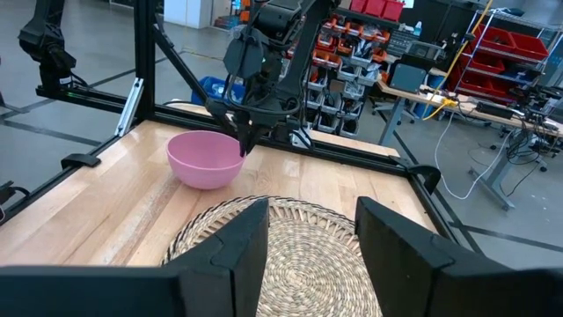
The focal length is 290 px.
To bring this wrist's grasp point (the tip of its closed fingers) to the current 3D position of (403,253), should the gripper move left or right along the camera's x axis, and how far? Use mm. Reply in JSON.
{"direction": "right", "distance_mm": 20}

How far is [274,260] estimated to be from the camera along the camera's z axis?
1.428 ft

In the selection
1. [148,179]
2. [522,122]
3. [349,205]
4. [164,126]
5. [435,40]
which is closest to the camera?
[148,179]

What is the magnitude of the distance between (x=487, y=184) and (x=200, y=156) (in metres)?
3.050

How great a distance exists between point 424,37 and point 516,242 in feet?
8.753

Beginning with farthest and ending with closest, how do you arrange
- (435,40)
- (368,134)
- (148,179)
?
1. (435,40)
2. (368,134)
3. (148,179)

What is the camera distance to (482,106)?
7.262 feet

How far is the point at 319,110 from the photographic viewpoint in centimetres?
232.6

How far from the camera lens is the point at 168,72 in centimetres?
345.6

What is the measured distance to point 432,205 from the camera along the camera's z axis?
64.7 cm

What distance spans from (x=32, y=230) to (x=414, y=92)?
7.844ft

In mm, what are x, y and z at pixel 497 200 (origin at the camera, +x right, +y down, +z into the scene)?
(1989, 373, 2612)

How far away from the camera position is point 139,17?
2.051ft

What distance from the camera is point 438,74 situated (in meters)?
3.408

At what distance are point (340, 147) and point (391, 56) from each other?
178.1 cm

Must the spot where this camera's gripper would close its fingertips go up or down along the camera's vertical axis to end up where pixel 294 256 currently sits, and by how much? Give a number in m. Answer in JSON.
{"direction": "down", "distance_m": 0.134}

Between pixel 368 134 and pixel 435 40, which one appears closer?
pixel 368 134

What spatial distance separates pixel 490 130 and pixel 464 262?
573.1 centimetres

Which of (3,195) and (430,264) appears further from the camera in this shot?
(3,195)

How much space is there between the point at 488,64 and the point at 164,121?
427.9cm

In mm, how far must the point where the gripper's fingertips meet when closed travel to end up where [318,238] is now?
408

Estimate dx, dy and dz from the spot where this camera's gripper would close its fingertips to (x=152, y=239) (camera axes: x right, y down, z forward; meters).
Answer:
(-0.206, 0.101, 0.315)

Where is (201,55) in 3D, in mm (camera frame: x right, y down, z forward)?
(-1123, -1452, 3925)

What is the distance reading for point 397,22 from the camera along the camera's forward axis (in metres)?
2.023

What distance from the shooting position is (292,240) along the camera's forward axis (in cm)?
47.9

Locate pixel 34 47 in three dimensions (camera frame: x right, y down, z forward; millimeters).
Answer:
(-574, -259, 651)

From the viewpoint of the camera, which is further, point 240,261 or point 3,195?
point 3,195
